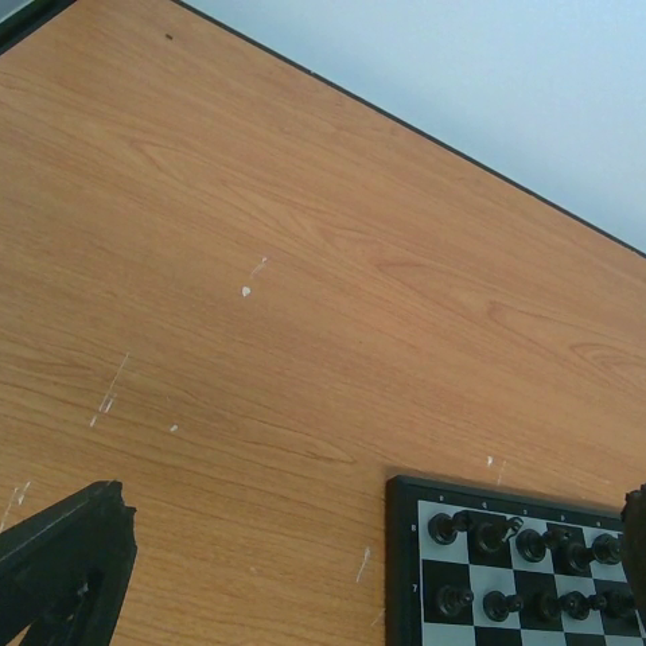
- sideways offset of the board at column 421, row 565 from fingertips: Right 25 millimetres
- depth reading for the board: 290 millimetres
